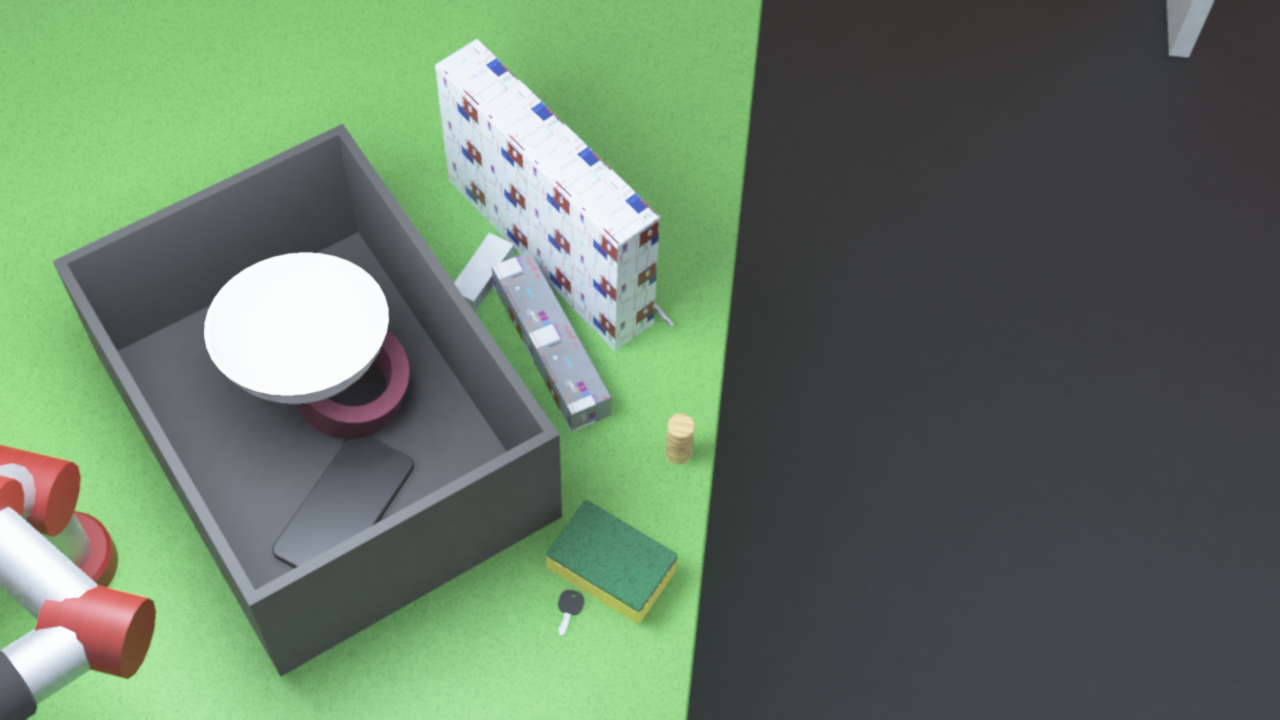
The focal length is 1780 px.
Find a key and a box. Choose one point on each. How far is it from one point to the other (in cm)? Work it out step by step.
Key: pixel (569, 606), depth ≈ 165.8 cm
Box: pixel (551, 342), depth ≈ 175.8 cm
Gap across the image ≈ 24.7 cm
Depth gap = 175.8 − 165.8 = 10.0 cm
Distance = √(gap across the image² + depth gap²) = √(24.7² + 10.0²) = 26.6 cm
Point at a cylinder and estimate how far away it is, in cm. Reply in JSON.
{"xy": [680, 439], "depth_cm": 169.0}
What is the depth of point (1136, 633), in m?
2.329
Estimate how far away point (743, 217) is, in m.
2.644
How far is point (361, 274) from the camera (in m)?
1.675
